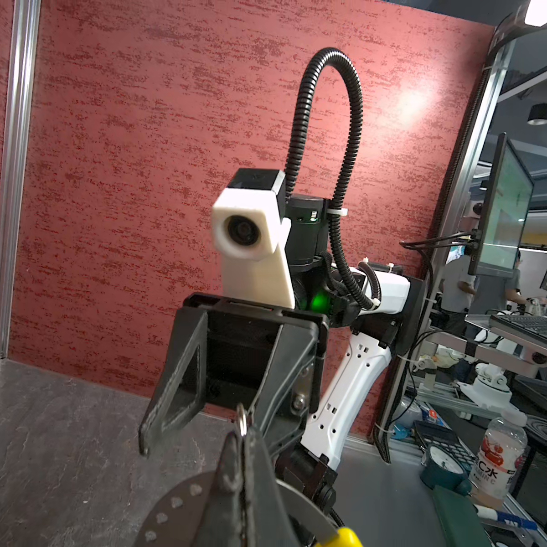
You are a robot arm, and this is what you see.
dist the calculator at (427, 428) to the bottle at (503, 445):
0.223 m.
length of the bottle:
0.202 m.
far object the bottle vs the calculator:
The calculator.
